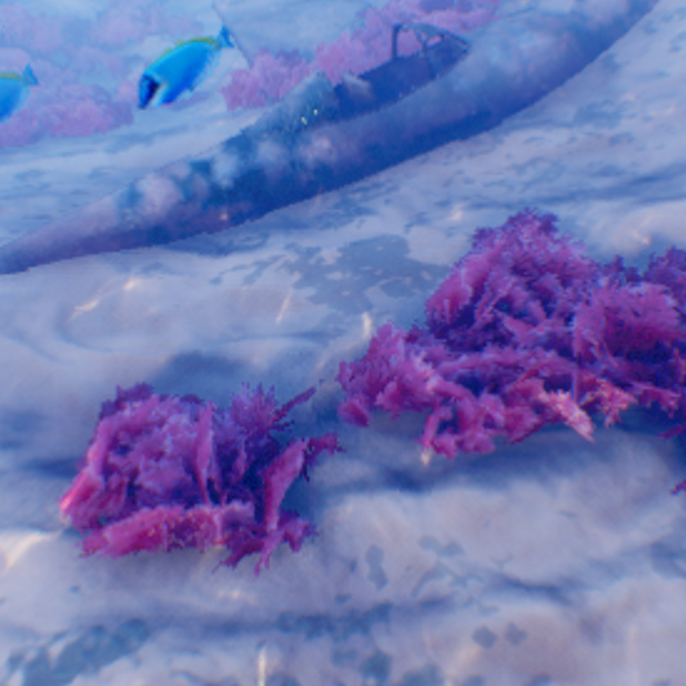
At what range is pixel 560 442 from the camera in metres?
4.90

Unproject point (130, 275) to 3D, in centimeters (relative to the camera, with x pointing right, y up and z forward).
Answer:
(-184, 60, 679)

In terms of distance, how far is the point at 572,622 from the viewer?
412cm

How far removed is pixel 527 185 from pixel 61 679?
211 inches

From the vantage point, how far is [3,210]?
8.13m

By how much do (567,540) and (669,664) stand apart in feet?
2.44

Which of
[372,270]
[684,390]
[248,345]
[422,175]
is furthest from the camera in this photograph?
[422,175]

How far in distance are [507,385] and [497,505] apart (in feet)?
2.27

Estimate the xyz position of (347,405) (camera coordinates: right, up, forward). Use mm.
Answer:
(20, -372, 5055)

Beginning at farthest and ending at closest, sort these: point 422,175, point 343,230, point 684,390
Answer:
1. point 422,175
2. point 343,230
3. point 684,390

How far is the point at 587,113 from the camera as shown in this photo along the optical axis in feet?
26.1

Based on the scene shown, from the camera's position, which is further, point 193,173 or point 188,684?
point 193,173

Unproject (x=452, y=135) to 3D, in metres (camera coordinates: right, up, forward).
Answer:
(1.12, 2.17, 8.17)

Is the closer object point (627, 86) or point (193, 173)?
point (193, 173)

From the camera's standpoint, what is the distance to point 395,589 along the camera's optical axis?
14.2 ft

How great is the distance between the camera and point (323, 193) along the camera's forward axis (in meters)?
7.81

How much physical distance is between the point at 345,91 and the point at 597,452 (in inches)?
189

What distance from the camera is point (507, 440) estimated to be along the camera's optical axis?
4958 mm

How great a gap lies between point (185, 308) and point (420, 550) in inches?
115

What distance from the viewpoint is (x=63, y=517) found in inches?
190

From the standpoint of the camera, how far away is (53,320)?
6.25 meters

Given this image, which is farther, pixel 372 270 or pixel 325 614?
pixel 372 270

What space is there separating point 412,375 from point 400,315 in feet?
4.09
